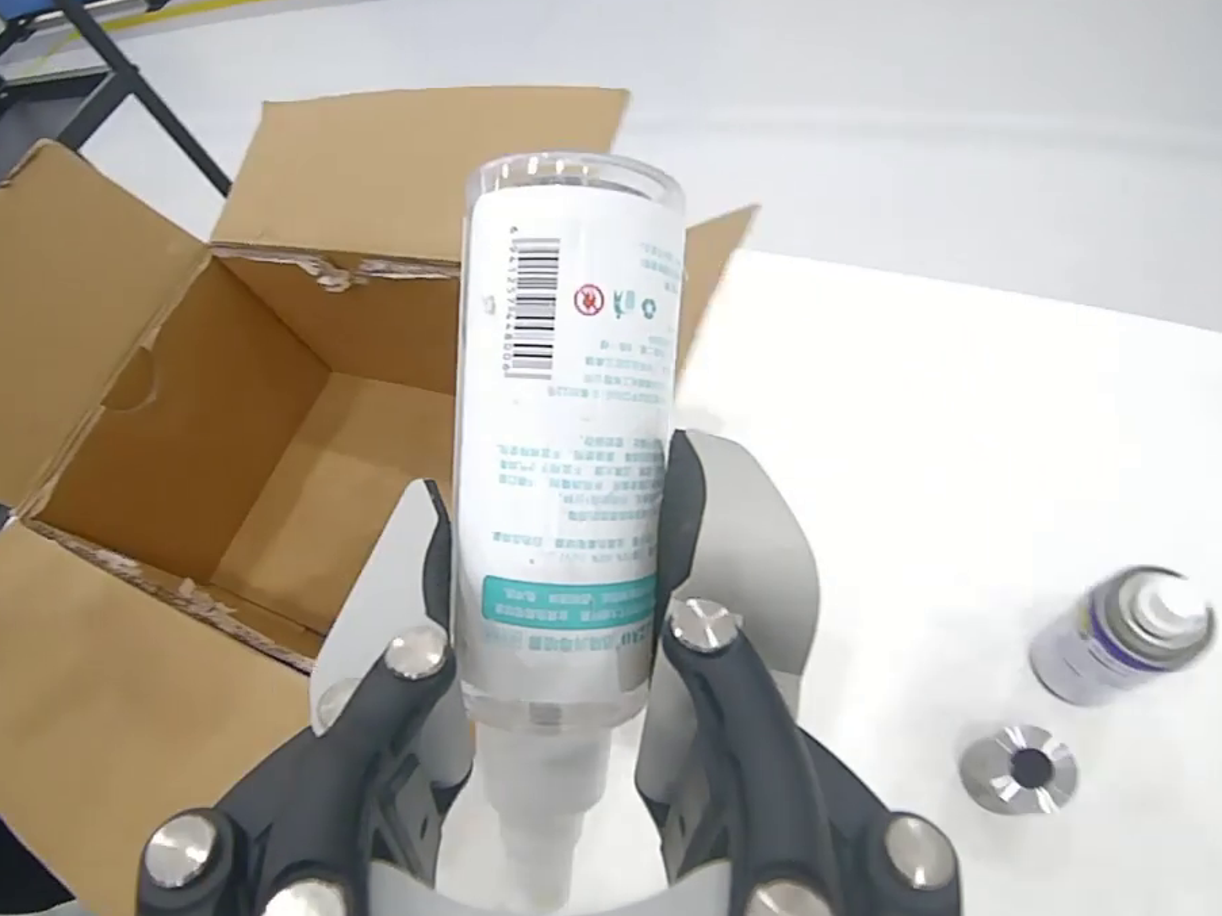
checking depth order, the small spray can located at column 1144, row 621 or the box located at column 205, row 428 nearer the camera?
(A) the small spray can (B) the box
A

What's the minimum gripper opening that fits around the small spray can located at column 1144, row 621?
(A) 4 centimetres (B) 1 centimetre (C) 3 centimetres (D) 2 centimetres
A

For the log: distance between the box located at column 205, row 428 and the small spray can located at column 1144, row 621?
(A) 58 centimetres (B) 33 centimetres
A

